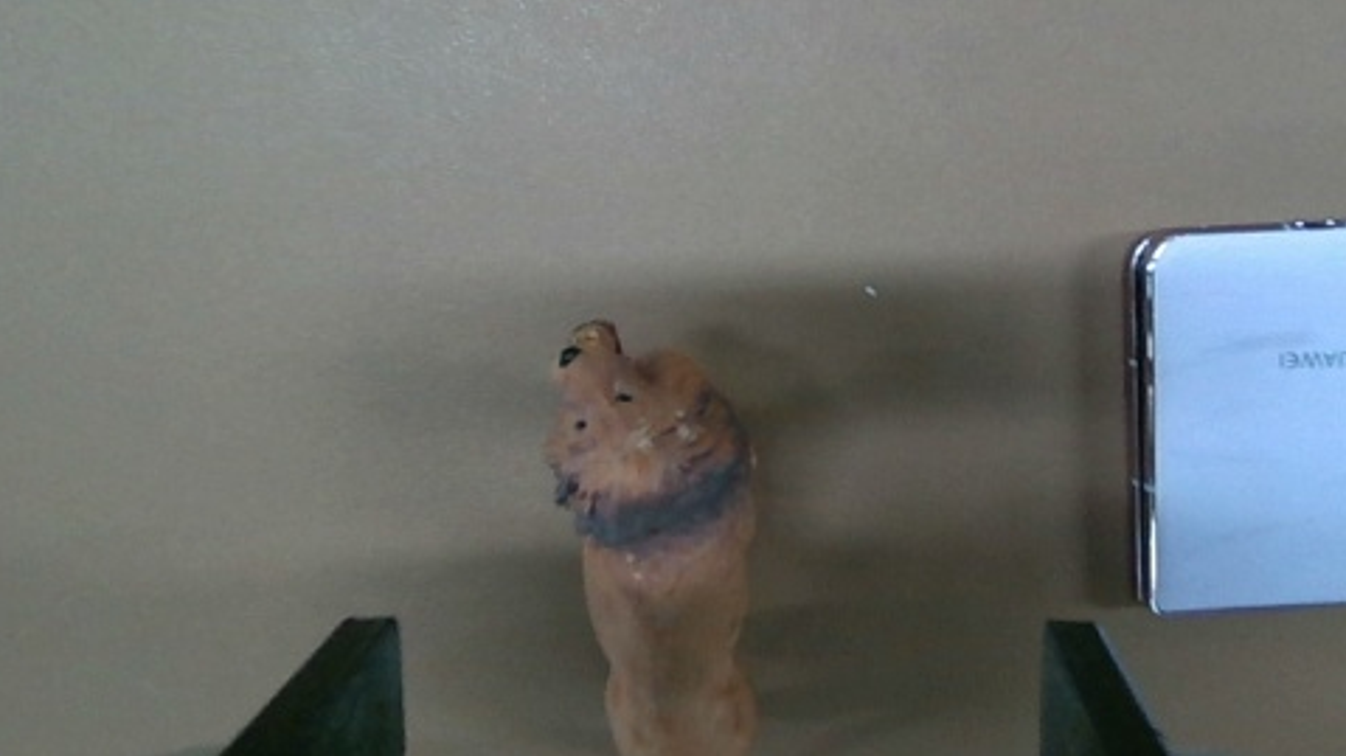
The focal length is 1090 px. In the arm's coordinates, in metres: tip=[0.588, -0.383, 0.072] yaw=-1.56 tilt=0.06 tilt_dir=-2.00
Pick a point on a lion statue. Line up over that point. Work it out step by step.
Lion statue: at (653, 594)
Where the gripper would land: (725, 567)
Error right in the picture ≈ -0.013 m
Error up in the picture ≈ -0.004 m
Picture right, in the arm's axes = (cos(yaw), sin(yaw)) = (cos(-1.56), sin(-1.56)) = (0.011, -1.000)
Picture up, in the arm's axes = (-sin(yaw), cos(yaw)) = (1.000, 0.011)
Move = error right × picture right + error up × picture up = -0.013 × (0.011, -1.000) + (-0.004) × (1.000, 0.011) = (-0.004, 0.013) m
Target = tip + move = (0.588, -0.383) + (-0.004, 0.013) = (0.584, -0.370) m
Length of the move = √((-0.004)² + 0.013²) = 0.014 m
Already lined up (within 0.02 m)? 0.014 < 0.02, so yes
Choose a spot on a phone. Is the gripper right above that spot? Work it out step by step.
Phone: at (1313, 414)
Where the gripper would land: (725, 567)
Error right in the picture ≈ 0.129 m
Error up in the picture ≈ 0.012 m
Picture right, in the arm's axes = (cos(yaw), sin(yaw)) = (cos(-1.56), sin(-1.56)) = (0.011, -1.000)
Picture up, in the arm's axes = (-sin(yaw), cos(yaw)) = (1.000, 0.011)
Move = error right × picture right + error up × picture up = 0.129 × (0.011, -1.000) + 0.012 × (1.000, 0.011) = (0.013, -0.129) m
Target = tip + move = (0.588, -0.383) + (0.013, -0.129) = (0.601, -0.512) m
Length of the move = √(0.013² + (-0.129)²) = 0.130 m
Lined up (within 0.02 m)? 0.130 ≥ 0.02, so no
